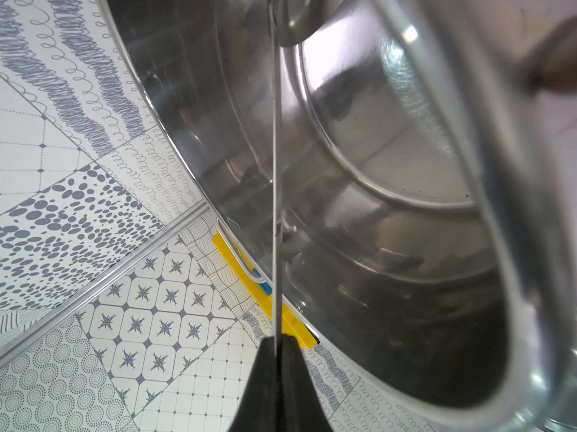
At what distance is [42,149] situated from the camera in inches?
12.13

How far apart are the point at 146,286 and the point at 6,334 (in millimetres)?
307

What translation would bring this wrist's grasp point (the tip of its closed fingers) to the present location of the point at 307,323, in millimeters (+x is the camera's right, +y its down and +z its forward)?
(20, 34, 107)

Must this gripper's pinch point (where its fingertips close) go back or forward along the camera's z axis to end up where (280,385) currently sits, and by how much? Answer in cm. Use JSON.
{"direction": "back", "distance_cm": 2.3}

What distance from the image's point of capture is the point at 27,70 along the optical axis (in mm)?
239

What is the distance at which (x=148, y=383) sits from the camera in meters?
0.644

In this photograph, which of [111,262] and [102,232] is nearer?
[102,232]

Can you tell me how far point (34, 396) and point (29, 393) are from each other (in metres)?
0.017

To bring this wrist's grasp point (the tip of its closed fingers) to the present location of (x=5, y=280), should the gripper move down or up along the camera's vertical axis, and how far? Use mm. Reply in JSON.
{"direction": "down", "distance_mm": 67}

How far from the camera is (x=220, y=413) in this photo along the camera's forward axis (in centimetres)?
65.6

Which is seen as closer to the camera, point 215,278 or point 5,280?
point 5,280

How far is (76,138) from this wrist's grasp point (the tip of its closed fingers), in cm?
40.9

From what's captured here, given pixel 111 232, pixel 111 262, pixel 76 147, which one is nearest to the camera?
pixel 76 147

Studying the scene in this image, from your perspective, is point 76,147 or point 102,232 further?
point 102,232

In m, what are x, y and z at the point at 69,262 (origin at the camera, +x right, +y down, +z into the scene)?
(-0.503, 0.099, 0.531)

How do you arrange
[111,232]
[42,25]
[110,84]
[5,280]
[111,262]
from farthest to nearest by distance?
[111,262]
[111,232]
[5,280]
[110,84]
[42,25]

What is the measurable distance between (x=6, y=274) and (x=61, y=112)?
0.350 metres

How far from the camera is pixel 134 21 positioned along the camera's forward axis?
13.9 cm

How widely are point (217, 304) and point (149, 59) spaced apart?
68.4 centimetres

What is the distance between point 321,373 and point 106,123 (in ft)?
2.540

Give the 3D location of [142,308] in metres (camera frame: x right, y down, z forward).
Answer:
(-0.428, 0.253, 0.693)

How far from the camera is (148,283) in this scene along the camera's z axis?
715mm

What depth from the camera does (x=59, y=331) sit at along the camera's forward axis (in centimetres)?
64.1

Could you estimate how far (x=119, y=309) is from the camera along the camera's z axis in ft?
2.234

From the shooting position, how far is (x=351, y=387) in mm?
733

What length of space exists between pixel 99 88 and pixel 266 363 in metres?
0.386

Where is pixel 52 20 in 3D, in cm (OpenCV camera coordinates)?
(-23.6, -18.2, 22.5)
